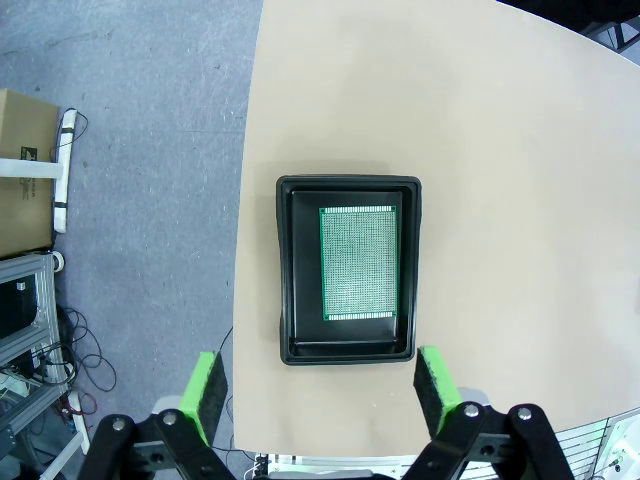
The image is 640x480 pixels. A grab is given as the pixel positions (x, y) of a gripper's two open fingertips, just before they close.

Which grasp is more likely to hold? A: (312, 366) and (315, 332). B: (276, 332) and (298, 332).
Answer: A

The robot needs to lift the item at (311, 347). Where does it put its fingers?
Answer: [[351, 270], [421, 269]]

